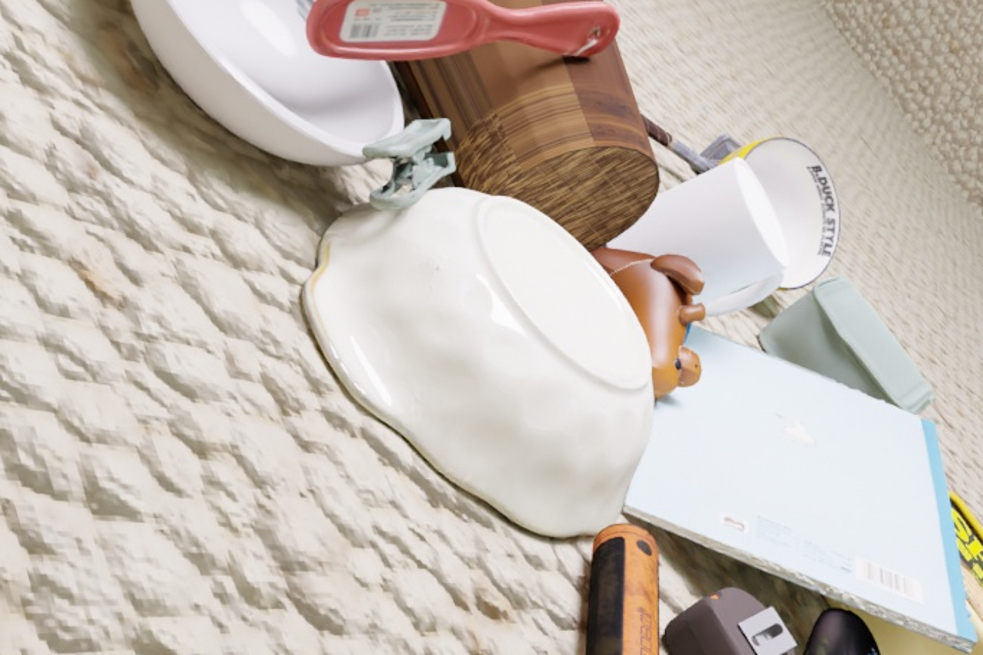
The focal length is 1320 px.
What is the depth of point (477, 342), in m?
0.570
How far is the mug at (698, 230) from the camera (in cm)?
82.7
